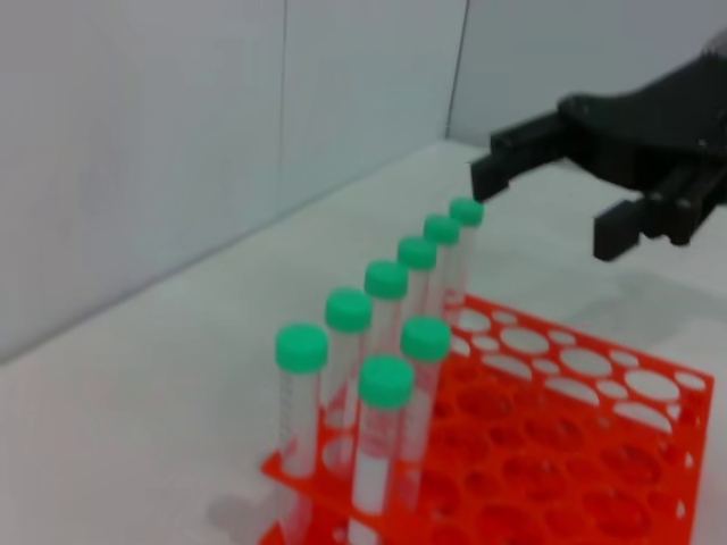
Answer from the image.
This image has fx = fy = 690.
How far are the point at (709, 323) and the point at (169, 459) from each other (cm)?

~43.3 centimeters.

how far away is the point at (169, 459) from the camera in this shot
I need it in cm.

~36.8 centimeters.

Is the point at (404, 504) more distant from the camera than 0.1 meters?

Yes.

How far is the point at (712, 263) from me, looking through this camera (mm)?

~665 millimeters.

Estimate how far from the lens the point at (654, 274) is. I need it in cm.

~63.3 centimeters.

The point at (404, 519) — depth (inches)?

~10.9 inches.

